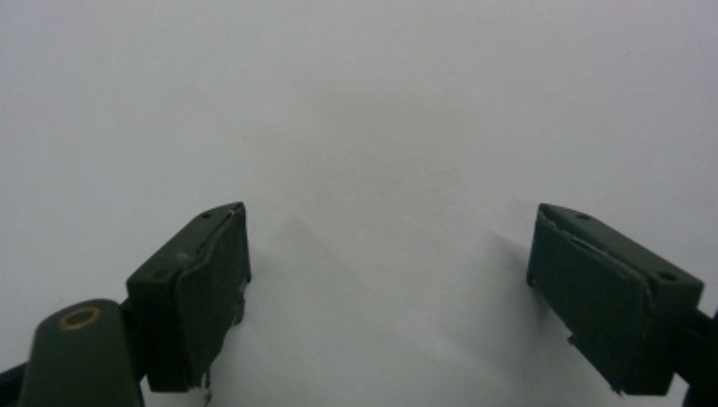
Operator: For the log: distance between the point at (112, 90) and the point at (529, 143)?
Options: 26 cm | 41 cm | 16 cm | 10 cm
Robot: 16 cm
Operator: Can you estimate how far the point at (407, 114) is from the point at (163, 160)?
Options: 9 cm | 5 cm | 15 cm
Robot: 9 cm
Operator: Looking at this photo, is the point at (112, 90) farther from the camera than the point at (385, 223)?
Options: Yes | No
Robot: Yes
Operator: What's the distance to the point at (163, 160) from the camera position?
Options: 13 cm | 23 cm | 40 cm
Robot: 13 cm
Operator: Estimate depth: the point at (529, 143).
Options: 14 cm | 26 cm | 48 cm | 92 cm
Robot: 14 cm
